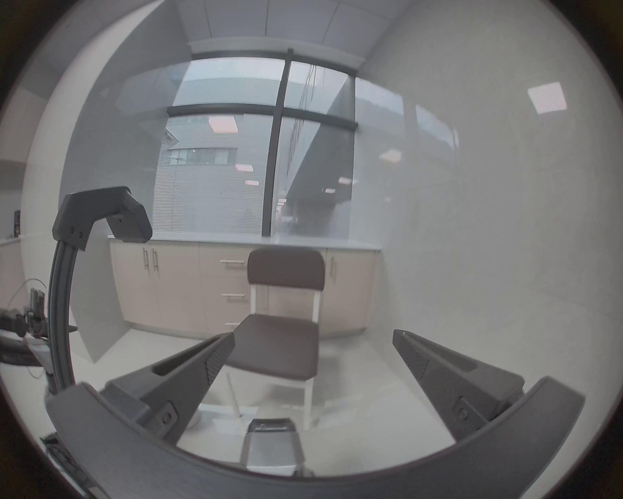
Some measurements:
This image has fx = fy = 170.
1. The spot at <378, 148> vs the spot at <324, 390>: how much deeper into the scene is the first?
Around 15.0 inches.
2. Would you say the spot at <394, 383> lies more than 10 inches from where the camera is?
Yes.
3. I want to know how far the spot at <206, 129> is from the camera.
Around 46.6 inches.
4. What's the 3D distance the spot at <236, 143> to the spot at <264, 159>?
Around 12.4 inches.
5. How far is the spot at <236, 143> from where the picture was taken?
Around 50.1 inches.
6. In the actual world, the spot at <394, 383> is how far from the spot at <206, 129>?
Around 97.6 inches.
